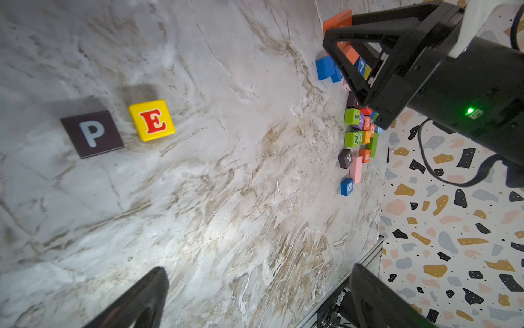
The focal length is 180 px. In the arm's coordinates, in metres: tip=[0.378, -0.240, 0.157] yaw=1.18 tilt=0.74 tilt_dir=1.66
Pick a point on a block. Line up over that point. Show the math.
Block: at (150, 114)
Spot straight below the gripper: (178, 203)
Offset right in the picture ~ -0.024 m
Offset up in the picture ~ 0.084 m
Picture right, in the arm's axes = (cos(yaw), sin(yaw)) = (cos(1.18), sin(1.18)) = (0.381, 0.925)
Picture up, in the arm's axes = (-sin(yaw), cos(yaw)) = (-0.925, 0.381)
Move = offset right * picture right + offset up * picture up = -0.024 * (0.381, 0.925) + 0.084 * (-0.925, 0.381) = (-0.087, 0.010) m
New position = tip + move = (0.378, -0.240) + (-0.087, 0.010) = (0.291, -0.230) m
Distance to move = sqrt((-0.087)**2 + 0.010**2) = 0.088 m
Lined up before moving (within 0.02 m)? 0.088 >= 0.02, so no
